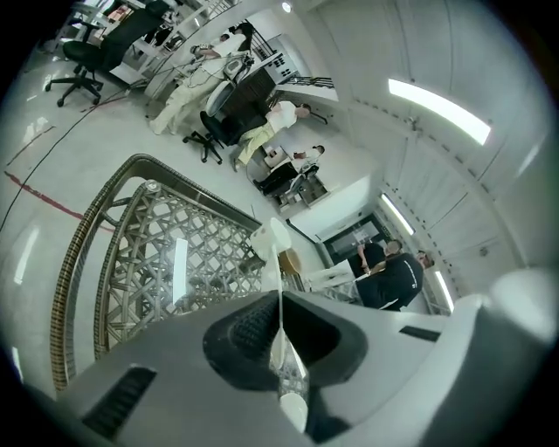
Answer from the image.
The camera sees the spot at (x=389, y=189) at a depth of 286.3cm.
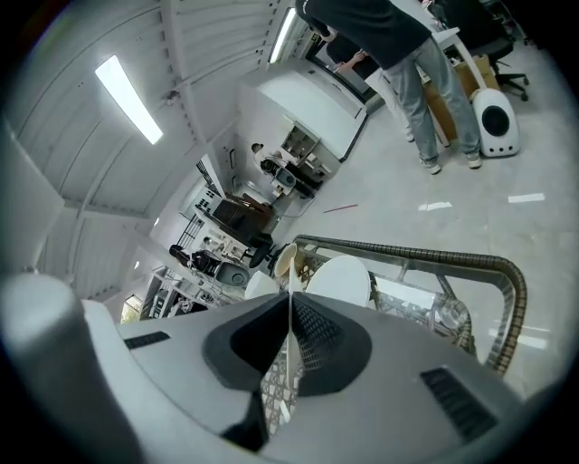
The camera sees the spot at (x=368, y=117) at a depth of 302.7cm.
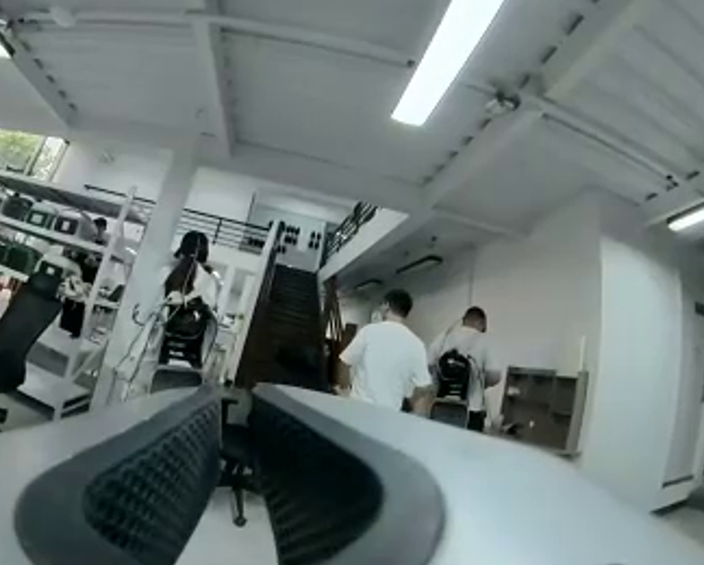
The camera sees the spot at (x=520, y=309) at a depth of 353.3cm.
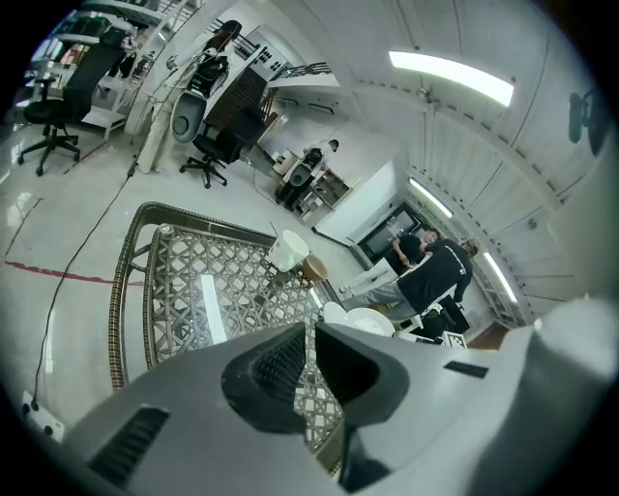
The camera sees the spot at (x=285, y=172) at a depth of 397.4cm.
